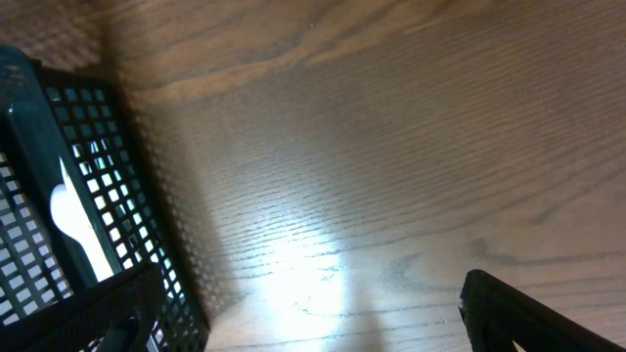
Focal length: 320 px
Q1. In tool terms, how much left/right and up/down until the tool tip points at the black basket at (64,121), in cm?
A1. left by 15.3 centimeters, up by 2.0 centimeters

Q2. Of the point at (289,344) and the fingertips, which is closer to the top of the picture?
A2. the fingertips

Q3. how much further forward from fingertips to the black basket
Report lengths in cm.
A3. 11.7 centimeters

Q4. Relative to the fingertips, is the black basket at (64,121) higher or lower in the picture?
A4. higher

